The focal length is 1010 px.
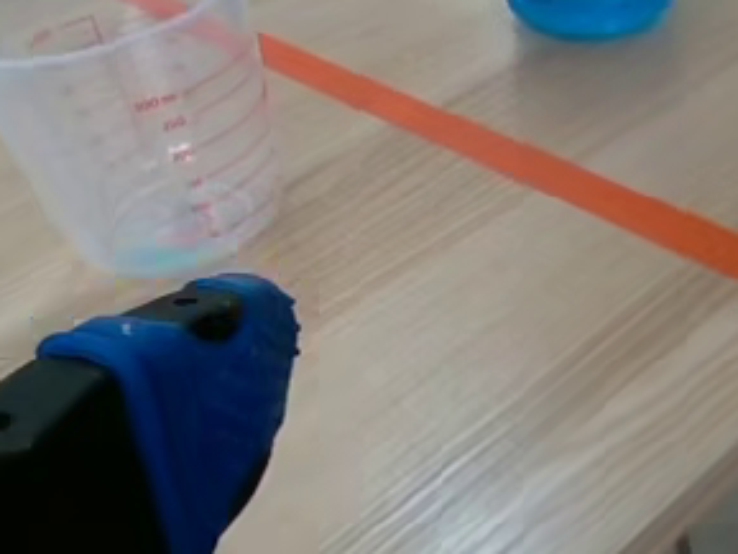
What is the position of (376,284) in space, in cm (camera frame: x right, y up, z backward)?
(0.3, -0.3, -32.3)

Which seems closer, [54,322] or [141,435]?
[141,435]

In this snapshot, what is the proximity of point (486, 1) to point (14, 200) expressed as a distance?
9.10 inches

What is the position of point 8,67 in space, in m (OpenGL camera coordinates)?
(-0.093, 0.055, -0.286)

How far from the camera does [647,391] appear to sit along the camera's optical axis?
261 mm

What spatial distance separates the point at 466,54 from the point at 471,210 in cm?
12.3

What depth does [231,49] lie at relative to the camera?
312 mm

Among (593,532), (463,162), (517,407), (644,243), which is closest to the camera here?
(593,532)

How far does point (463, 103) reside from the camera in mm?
410

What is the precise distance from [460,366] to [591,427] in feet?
0.148

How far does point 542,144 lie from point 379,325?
0.365 ft

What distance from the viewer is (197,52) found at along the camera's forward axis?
0.301m

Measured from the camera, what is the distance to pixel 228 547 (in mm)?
249

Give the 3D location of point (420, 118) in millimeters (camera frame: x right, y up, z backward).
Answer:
(21, 63, -405)

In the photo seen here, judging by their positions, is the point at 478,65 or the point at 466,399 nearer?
the point at 466,399

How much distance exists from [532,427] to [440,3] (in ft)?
0.957

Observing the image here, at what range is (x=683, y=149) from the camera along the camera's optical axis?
35.4 cm

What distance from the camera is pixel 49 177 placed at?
1.046ft

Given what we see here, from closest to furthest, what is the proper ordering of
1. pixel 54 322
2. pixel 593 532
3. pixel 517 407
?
pixel 593 532 < pixel 517 407 < pixel 54 322

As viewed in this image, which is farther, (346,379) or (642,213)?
(642,213)

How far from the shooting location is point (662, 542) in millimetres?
230

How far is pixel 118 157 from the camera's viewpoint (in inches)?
12.18

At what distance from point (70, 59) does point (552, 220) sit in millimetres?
152
